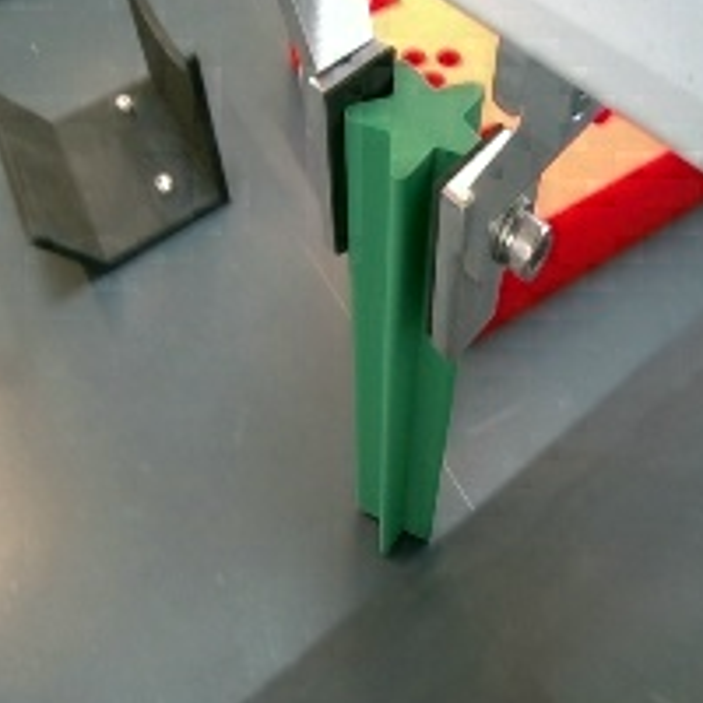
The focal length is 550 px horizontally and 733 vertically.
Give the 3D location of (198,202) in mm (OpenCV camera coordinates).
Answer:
(-92, -68, 339)

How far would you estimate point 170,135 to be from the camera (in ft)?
1.208

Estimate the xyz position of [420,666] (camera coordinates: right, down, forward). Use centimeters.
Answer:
(2.2, 7.6, 17.1)

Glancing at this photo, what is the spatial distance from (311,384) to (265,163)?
0.137 meters

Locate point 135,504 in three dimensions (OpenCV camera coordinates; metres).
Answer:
(-0.100, 0.053, 0.257)

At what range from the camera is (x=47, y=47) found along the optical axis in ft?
1.439

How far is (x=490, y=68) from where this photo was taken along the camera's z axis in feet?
1.020

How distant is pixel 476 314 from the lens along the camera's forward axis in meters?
0.133

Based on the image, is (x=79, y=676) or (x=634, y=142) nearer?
(x=79, y=676)

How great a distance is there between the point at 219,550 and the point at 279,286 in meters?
0.117

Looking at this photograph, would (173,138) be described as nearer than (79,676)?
No

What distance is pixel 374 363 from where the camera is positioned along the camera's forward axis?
16.8 cm

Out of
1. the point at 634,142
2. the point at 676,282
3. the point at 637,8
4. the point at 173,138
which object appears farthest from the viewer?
the point at 173,138

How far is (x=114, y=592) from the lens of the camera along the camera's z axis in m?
0.238

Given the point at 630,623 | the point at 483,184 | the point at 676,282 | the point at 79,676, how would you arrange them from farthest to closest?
the point at 676,282
the point at 79,676
the point at 630,623
the point at 483,184

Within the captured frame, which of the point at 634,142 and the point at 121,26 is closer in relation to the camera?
the point at 634,142

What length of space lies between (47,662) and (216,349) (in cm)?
13.0

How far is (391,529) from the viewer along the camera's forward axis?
222mm

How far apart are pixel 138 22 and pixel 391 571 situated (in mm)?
307

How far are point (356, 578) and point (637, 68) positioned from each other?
19.7 centimetres

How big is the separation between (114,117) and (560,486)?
33.5 centimetres

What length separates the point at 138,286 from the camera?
1.045 feet

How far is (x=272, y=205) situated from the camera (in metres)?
0.343
